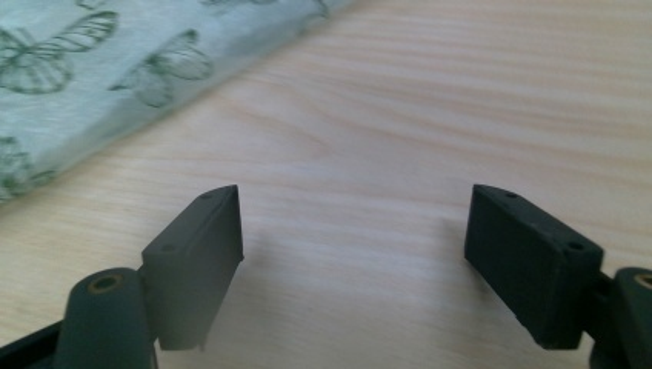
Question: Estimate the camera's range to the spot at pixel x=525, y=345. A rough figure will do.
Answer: 0.11 m

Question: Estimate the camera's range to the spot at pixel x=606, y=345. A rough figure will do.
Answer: 0.06 m

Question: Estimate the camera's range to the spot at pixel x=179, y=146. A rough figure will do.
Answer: 0.15 m

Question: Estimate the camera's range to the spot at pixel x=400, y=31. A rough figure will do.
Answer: 0.17 m

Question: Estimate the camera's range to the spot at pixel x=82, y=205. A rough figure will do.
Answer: 0.14 m

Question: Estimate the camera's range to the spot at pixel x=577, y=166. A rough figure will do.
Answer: 0.13 m

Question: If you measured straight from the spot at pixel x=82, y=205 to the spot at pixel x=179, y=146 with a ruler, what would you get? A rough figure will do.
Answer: 0.05 m

